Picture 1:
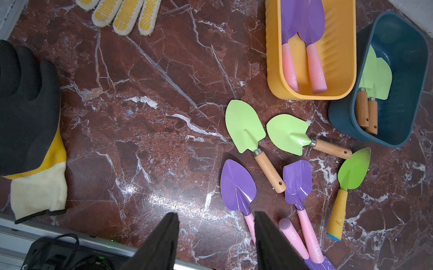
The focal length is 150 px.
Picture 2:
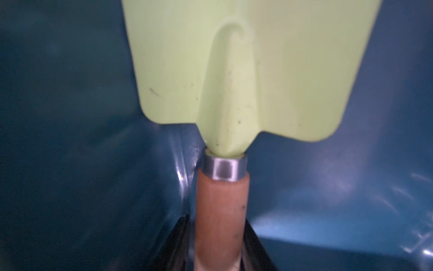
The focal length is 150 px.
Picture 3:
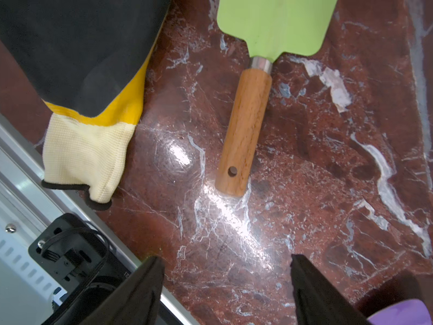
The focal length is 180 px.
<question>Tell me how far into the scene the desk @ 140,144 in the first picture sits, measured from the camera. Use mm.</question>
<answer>The depth is 271 millimetres.</answer>
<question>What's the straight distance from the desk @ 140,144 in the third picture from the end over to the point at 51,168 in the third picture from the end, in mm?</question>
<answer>Close to 130 millimetres.</answer>
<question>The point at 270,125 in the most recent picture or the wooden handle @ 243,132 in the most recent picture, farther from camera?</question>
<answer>It's the point at 270,125 in the most recent picture.</answer>
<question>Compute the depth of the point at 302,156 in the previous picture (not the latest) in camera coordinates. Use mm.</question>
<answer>Depth: 69 millimetres.</answer>
